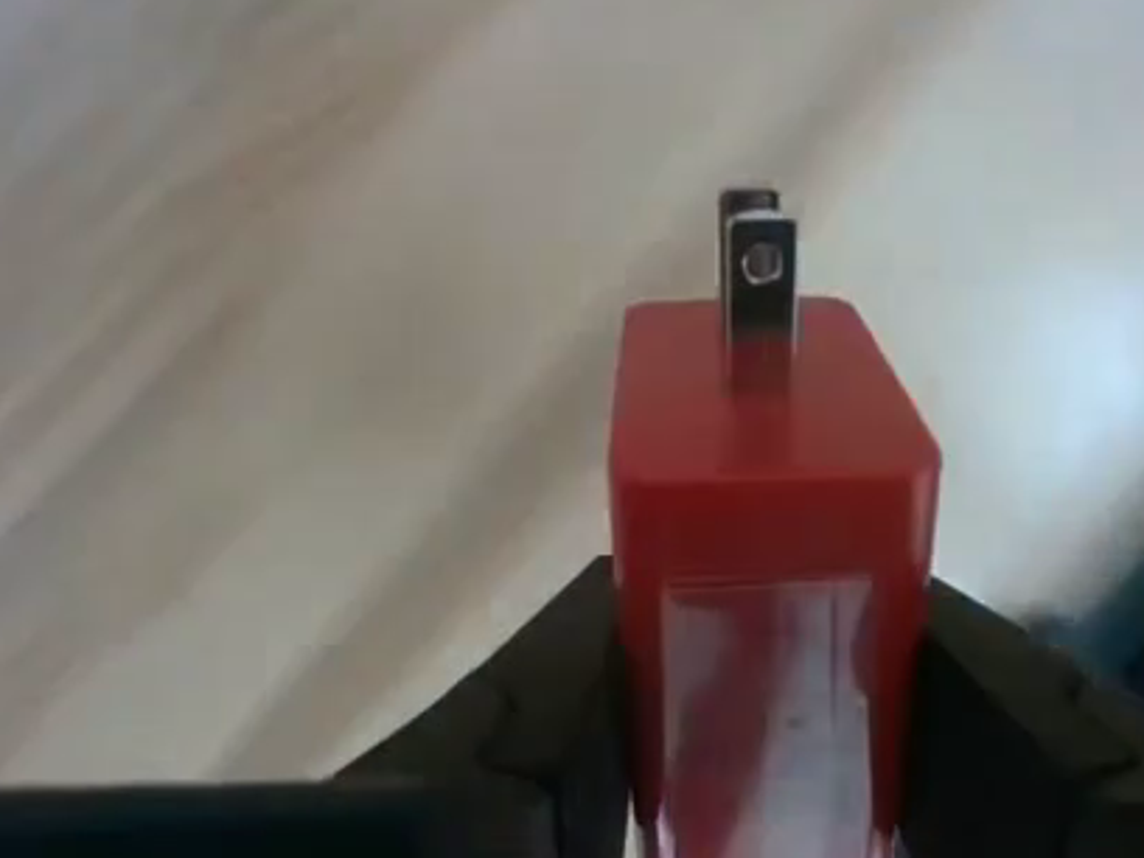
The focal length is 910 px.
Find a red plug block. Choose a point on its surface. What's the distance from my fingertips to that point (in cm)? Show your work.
Where the fingertips would meet: pixel (760, 599), depth ≈ 11.0 cm
Red plug block: pixel (772, 450), depth ≈ 8.0 cm
Forward = object depth - fingertip depth = 8.0 - 11.0 = -3.0 cm
Right of the fingertips ≈ -0.2 cm
Down from the fingertips ≈ -1.8 cm
Distance = √(forward² + right² + down²) = √((-3.0)² + (-0.2)² + (-1.8)²) = 3.5 cm
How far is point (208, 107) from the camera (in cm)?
12.6
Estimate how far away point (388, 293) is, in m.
0.14
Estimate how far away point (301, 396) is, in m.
0.14
